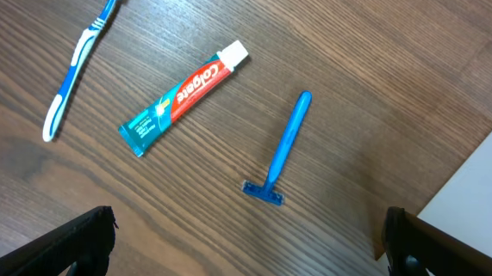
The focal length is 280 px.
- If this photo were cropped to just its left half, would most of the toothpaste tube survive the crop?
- yes
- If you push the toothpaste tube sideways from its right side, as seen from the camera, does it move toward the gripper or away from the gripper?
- away from the gripper
